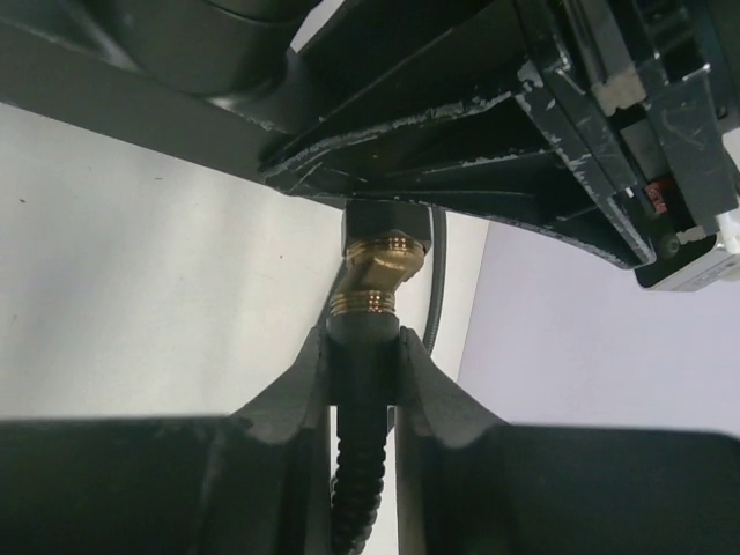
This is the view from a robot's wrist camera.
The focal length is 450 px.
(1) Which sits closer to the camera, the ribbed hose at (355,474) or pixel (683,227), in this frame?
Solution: That would be the ribbed hose at (355,474).
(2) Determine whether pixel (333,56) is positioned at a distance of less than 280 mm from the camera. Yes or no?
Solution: yes
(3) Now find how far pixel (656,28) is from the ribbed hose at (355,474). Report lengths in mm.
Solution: That's roughly 113 mm.
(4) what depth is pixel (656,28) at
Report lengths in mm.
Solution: Close to 79 mm.
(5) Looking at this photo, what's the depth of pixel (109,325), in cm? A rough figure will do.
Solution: Roughly 21 cm.
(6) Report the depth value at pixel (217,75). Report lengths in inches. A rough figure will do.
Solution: Pixel (217,75) sits about 4 in away.
